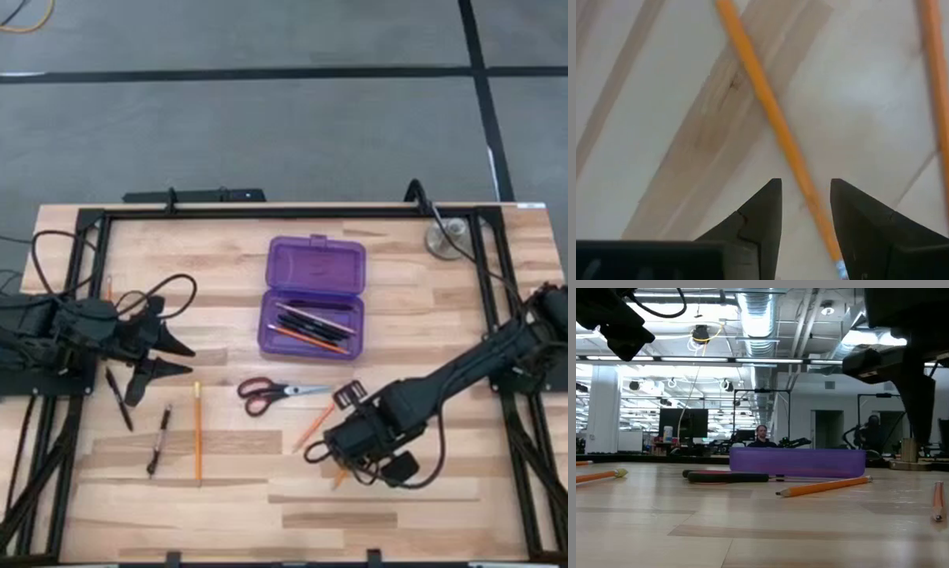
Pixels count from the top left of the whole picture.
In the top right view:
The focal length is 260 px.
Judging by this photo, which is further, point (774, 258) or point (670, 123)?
point (670, 123)

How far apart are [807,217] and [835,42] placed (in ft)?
0.33

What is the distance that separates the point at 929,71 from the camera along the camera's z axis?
5.29 inches

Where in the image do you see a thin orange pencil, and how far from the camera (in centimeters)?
(774, 117), 14.2 centimeters

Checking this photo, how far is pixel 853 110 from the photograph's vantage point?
0.463 ft

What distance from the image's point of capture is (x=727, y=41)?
0.14 m

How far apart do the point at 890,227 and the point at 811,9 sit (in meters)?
0.11

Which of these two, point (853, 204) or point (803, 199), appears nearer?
point (853, 204)

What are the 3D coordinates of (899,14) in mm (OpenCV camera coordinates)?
(71, -65, 130)

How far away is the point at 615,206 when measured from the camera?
0.16 m

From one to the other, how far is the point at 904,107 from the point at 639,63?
0.14 meters

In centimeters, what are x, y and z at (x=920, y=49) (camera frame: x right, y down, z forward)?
(8.4, -4.8, 13.2)

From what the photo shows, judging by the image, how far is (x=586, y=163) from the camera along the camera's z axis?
0.15 m

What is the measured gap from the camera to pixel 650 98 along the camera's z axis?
5.67 inches

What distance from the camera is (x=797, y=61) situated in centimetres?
13.7

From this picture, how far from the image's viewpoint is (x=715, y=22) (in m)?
0.13

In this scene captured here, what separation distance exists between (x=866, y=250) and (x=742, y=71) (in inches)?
4.09
